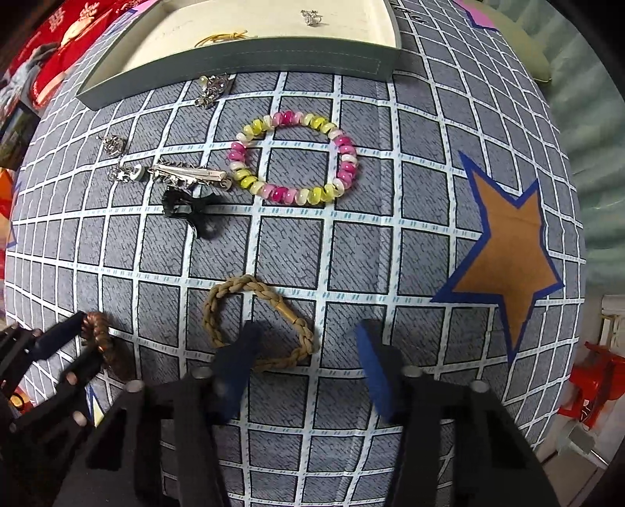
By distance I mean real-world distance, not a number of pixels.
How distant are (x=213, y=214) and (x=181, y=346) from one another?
66 mm

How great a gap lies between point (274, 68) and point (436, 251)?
138 mm

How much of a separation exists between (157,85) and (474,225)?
0.706 ft

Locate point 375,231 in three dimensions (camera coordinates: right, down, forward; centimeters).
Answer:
(3.0, -1.6, 10.2)

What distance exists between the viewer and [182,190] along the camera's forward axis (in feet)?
0.34

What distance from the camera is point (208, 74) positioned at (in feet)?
0.35

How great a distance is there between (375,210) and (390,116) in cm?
5.6

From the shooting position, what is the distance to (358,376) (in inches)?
3.95

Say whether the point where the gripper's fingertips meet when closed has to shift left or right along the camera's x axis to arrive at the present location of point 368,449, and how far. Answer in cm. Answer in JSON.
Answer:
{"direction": "right", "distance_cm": 3.2}

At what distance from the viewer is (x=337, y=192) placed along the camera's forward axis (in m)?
0.10

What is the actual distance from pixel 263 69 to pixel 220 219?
0.10 m

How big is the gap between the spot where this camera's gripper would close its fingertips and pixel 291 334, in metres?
0.03

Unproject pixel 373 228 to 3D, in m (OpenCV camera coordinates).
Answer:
(0.029, -0.017, 0.102)

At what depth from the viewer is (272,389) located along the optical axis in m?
0.10

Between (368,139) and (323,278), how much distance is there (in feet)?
0.23

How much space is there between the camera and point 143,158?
0.10m

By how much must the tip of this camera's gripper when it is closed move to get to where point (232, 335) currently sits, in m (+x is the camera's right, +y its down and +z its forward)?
(-0.034, -0.006, -0.028)

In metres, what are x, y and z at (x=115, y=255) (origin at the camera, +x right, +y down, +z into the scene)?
(-0.105, -0.006, 0.102)

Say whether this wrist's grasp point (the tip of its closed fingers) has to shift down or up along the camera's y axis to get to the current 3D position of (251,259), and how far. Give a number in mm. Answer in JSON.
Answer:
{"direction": "up", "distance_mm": 40}

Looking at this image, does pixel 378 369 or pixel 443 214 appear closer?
pixel 378 369

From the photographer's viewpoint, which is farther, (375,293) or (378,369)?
(375,293)

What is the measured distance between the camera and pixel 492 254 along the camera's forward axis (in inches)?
4.02

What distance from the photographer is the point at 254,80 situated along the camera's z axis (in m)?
0.11

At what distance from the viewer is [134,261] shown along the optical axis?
0.338 feet

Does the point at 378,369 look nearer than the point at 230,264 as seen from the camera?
Yes
